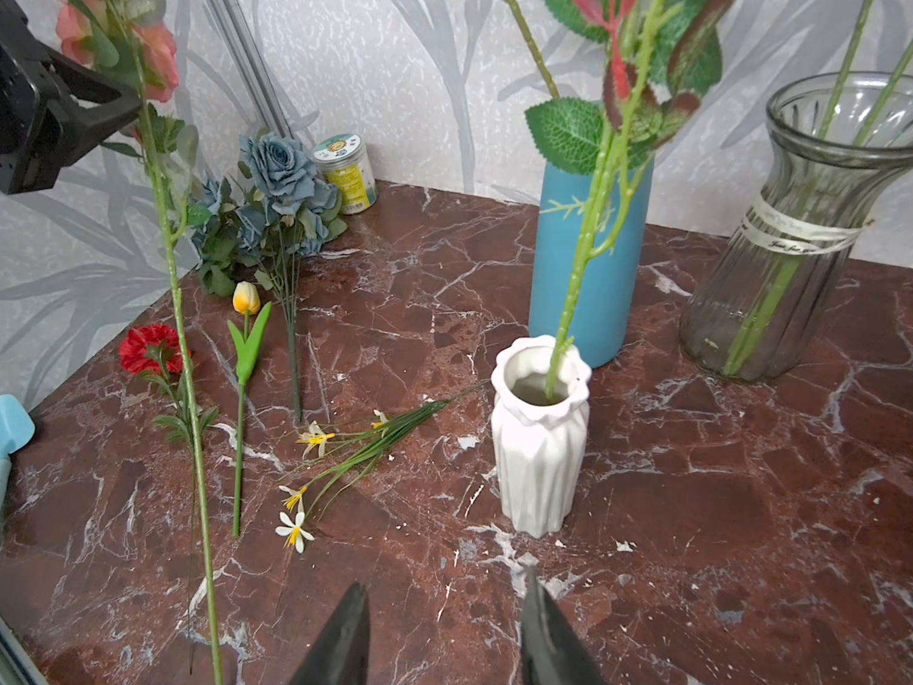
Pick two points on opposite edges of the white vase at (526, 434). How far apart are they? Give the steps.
Real size ≈ 5.3 cm
Edge pixels: (492, 432), (586, 438)
Size in the image = √((586 − 492)² + (438 − 432)²) = 94 px
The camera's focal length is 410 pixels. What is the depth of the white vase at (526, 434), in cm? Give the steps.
Distance from the camera = focal length × real size ÷ size in the image = 410 × 5.3 ÷ 94 = 23.1 cm
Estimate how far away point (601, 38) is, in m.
0.157
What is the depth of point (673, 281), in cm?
48.3
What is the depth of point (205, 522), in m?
0.334
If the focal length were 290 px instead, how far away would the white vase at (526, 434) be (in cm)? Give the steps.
Distance from the camera = focal length × real size ÷ size in the image = 290 × 5.3 ÷ 94 = 16.4 cm
